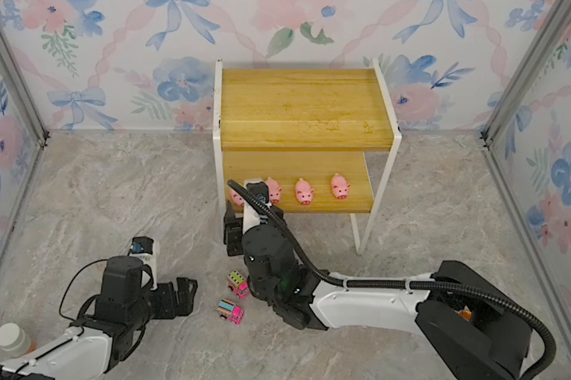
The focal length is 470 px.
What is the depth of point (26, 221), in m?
1.064
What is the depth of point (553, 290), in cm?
100.6
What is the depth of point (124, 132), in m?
1.240
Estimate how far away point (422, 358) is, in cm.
87.0
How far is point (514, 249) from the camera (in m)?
1.013
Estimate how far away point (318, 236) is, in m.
1.034
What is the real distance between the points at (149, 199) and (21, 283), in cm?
31.8
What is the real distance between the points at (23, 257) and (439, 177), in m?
0.969
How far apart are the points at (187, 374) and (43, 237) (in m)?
0.441
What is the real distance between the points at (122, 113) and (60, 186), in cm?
24.5
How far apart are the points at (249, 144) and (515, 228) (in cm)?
70.2
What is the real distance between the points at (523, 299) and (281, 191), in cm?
53.7
